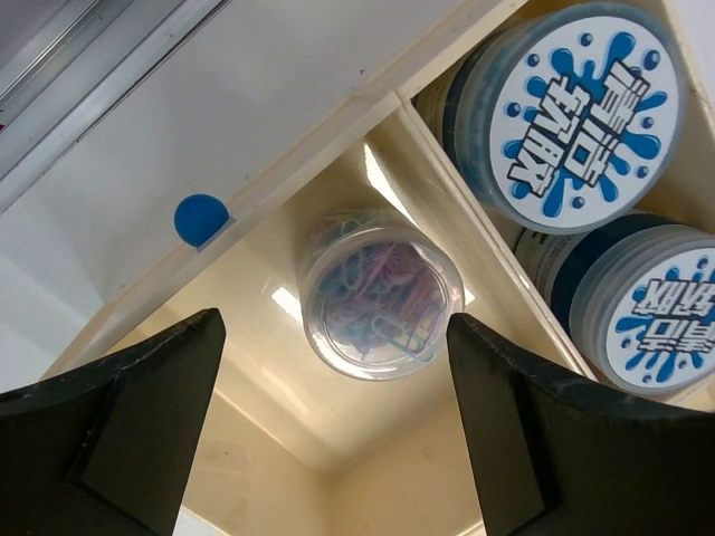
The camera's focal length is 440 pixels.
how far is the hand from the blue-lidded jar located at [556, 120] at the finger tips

Approximately 92 mm

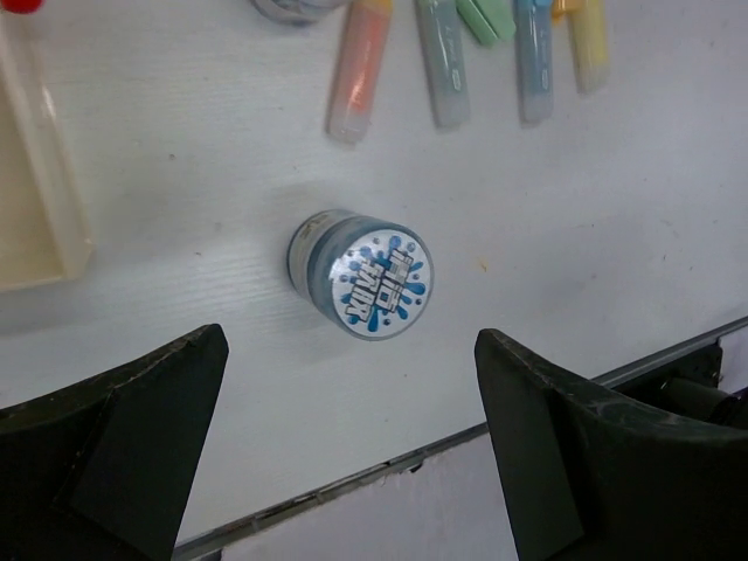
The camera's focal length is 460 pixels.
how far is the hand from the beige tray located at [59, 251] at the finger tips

Approximately 118 mm

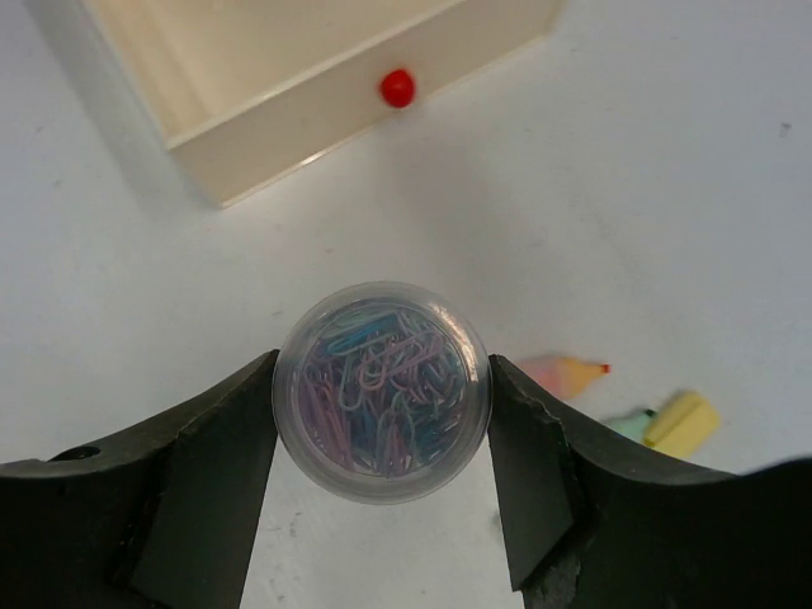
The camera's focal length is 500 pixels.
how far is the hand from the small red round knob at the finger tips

Approximately 163 mm

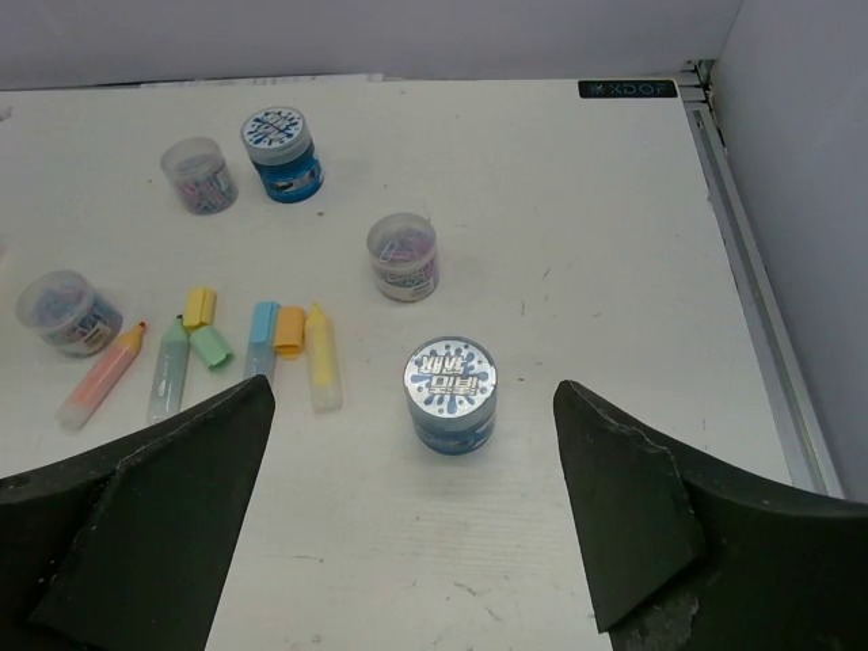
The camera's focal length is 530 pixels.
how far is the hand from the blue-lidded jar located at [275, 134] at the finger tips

Approximately 430 mm

